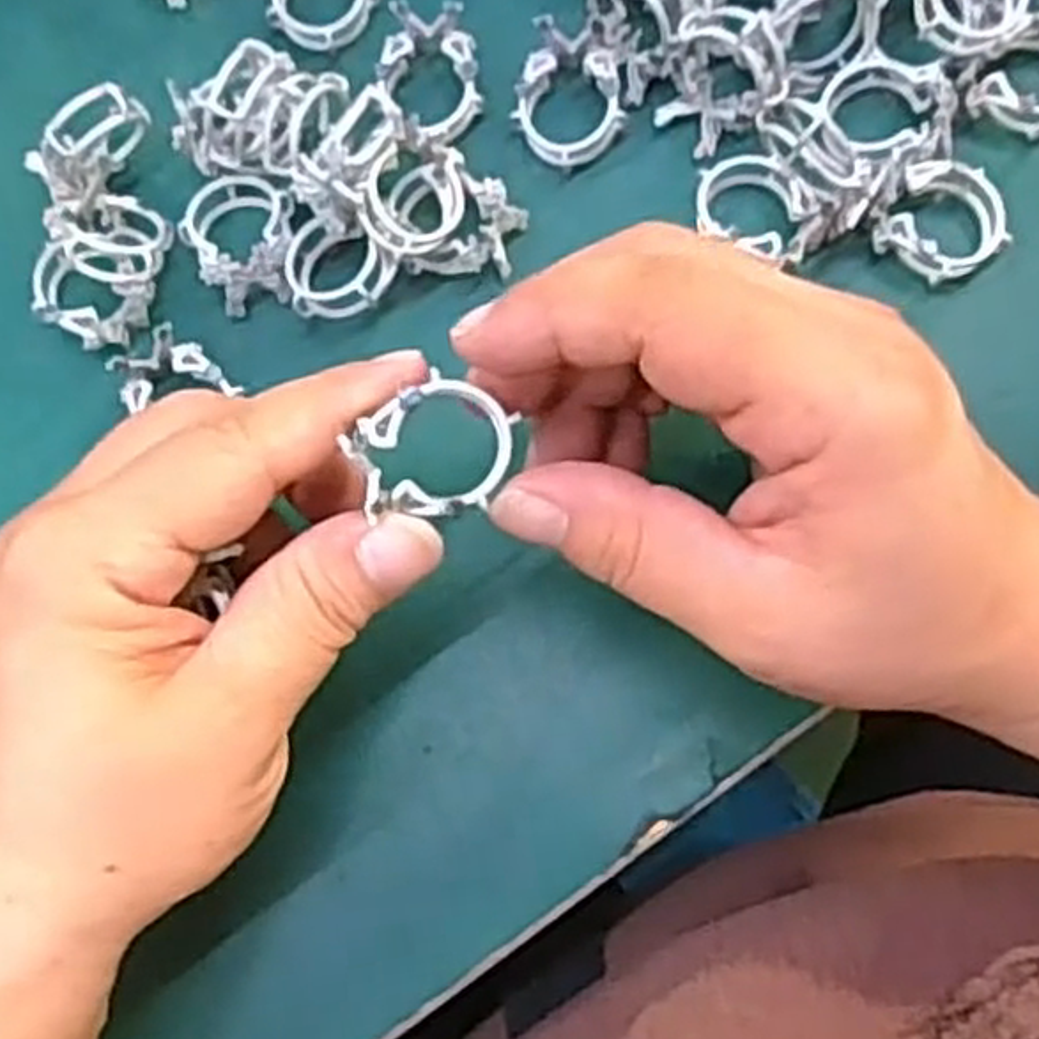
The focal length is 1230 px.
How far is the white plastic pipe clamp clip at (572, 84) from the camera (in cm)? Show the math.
Opposite edges: (558, 26), (558, 170)
Actual size ≈ 3.5 cm
Size in pixels = 170 − 26 = 144 px
Distance from the camera = focal length × actual size / size in pixels = 1230 × 3.5 / 144 = 29.9 cm
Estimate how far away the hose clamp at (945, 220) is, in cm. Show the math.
Opposite edges: (870, 233), (1010, 233)
Actual size ≈ 3.2 cm
Size in pixels = 1010 − 870 = 140 px
Distance from the camera = focal length × actual size / size in pixels = 1230 × 3.2 / 140 = 28.1 cm
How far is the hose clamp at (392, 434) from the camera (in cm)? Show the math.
Opposite edges: (342, 446), (516, 446)
Actual size ≈ 3.2 cm
Size in pixels = 516 − 342 = 174 px
Distance from the camera = focal length × actual size / size in pixels = 1230 × 3.2 / 174 = 22.6 cm
